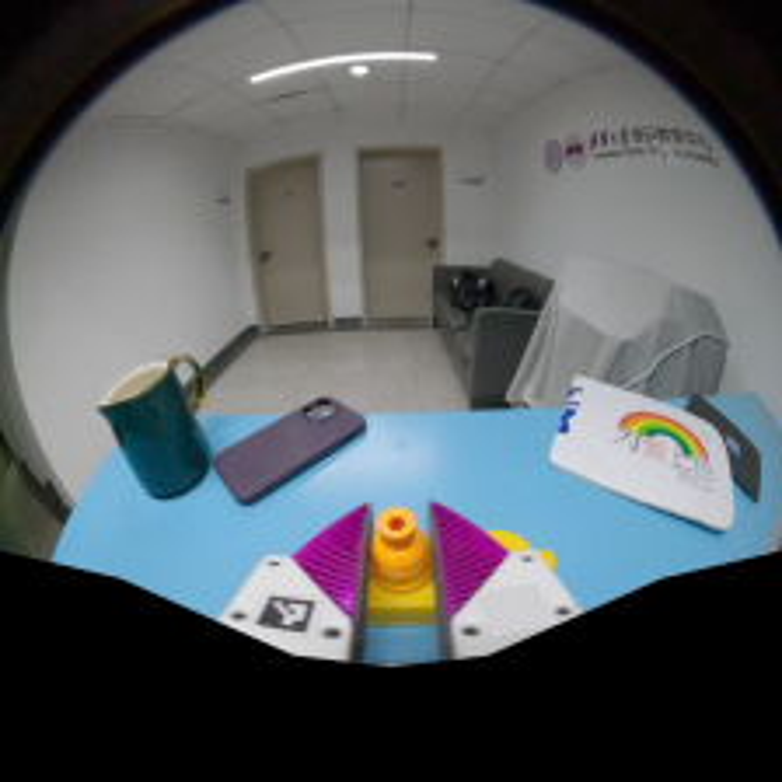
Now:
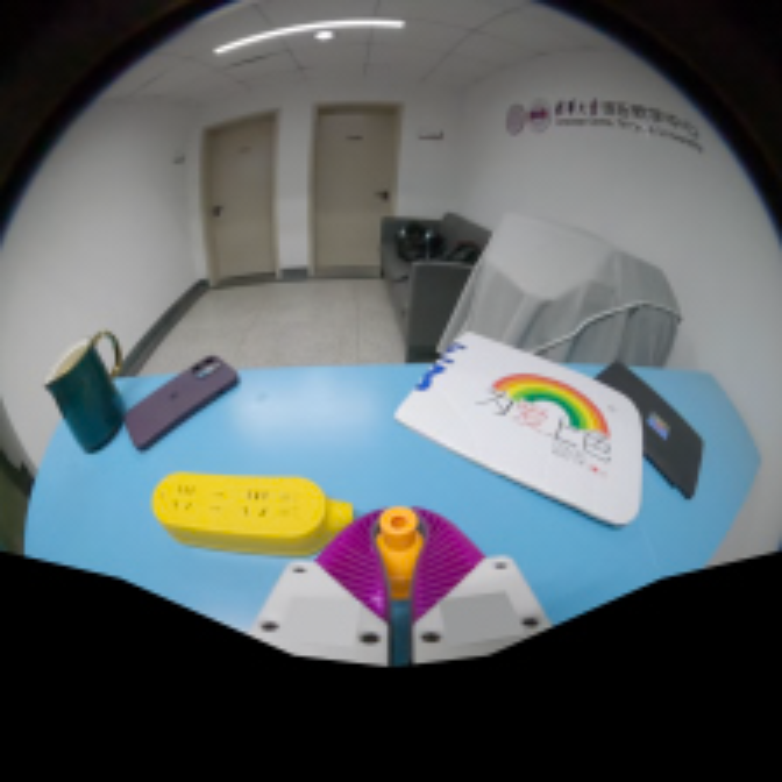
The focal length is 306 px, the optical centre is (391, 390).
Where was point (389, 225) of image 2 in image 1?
[441, 273]
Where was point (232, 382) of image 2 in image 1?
[360, 427]
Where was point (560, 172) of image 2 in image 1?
[604, 209]
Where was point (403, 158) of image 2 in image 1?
[448, 204]
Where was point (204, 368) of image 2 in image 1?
[317, 411]
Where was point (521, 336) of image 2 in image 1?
[604, 378]
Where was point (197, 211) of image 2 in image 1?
[245, 255]
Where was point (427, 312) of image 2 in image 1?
[491, 360]
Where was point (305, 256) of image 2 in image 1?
[358, 305]
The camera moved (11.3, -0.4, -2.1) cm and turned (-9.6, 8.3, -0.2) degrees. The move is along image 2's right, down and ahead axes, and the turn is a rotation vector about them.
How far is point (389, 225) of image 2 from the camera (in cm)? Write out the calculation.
Same point in image 1: (441, 273)
Lens distortion: too large to triangulate
Estimated depth: about 282.6 cm
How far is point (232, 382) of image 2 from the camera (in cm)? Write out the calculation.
Same point in image 1: (360, 427)
Lens distortion: too large to triangulate
Estimated depth: about 33.7 cm
